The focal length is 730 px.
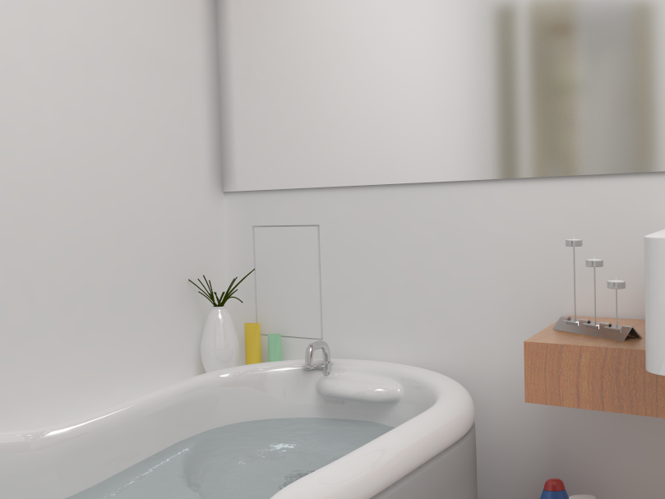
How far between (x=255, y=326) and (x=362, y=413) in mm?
471

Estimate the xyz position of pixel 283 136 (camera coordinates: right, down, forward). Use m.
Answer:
(-0.14, -0.33, 2.13)

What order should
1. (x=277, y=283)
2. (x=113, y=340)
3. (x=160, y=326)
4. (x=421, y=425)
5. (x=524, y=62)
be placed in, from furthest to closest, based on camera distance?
(x=277, y=283)
(x=160, y=326)
(x=113, y=340)
(x=524, y=62)
(x=421, y=425)

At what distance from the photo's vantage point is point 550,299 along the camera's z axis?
1774 millimetres

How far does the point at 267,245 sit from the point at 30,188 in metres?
0.74

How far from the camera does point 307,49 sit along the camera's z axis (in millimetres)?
2068

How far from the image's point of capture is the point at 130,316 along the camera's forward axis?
76.2 inches

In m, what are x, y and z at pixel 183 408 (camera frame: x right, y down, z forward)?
(-0.36, 0.38, 1.76)

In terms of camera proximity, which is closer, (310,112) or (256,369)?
(256,369)

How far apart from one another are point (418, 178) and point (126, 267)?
0.81 meters

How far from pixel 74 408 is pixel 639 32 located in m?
1.59

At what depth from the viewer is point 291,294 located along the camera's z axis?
2.16 metres

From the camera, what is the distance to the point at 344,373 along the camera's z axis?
1948 mm

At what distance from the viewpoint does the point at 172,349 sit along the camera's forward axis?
2.07 meters

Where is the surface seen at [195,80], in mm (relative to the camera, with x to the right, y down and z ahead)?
(-406, -501, 2147)

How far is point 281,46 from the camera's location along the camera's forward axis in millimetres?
2113

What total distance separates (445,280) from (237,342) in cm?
64

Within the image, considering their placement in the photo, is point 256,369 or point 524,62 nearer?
point 524,62

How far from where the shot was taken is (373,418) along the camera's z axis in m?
1.89

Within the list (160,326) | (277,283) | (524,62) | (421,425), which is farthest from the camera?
(277,283)

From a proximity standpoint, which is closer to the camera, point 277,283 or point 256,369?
point 256,369

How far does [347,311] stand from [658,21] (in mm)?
1067

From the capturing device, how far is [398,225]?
1970mm
